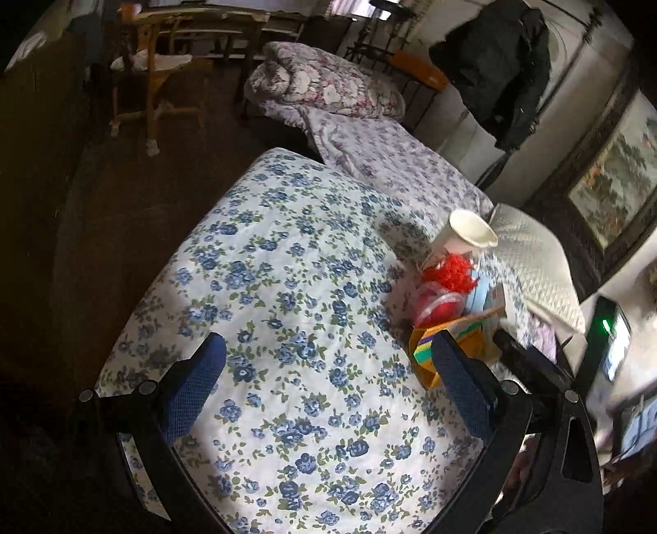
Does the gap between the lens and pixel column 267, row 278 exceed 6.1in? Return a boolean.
true

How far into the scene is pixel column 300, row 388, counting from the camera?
6.6in

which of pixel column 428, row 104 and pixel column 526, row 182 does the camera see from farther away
pixel column 428, row 104

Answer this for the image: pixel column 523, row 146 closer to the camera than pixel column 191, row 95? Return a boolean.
true

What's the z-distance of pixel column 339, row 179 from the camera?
13.3in

